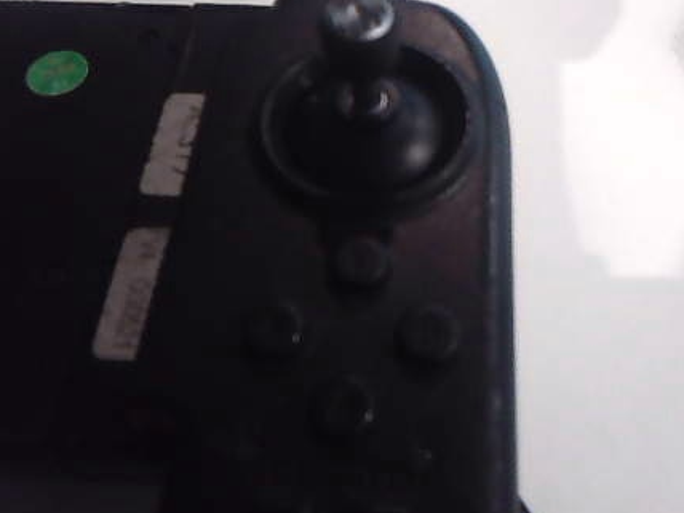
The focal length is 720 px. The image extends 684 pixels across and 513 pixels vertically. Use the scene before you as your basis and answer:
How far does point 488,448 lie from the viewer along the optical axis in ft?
0.251

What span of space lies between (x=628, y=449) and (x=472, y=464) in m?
0.061

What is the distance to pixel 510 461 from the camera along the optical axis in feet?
0.255

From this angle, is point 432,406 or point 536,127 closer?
point 432,406

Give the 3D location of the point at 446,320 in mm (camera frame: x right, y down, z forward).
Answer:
(12, 7, 82)

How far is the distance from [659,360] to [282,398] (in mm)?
80

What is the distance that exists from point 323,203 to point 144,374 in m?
0.029

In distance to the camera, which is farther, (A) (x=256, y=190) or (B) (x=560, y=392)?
(B) (x=560, y=392)

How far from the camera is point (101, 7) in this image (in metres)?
0.132

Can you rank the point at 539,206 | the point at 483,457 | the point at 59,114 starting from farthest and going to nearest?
1. the point at 539,206
2. the point at 59,114
3. the point at 483,457

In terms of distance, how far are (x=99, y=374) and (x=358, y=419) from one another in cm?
3.8

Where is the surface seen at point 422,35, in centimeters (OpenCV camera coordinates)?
(1.2, -3.2, 10.4)

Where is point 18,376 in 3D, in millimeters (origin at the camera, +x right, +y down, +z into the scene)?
(-41, 15, 99)

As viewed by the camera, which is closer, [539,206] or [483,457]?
[483,457]

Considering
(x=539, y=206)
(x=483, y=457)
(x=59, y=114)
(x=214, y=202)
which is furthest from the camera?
(x=539, y=206)

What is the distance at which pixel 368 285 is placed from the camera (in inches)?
3.37

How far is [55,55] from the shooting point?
127mm

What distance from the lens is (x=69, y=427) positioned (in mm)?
95

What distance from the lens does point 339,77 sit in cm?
9.3

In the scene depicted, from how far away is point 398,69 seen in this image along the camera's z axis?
100 mm

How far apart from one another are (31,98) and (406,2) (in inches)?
2.48

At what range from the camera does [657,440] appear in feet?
0.408

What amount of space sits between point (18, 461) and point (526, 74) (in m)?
0.121
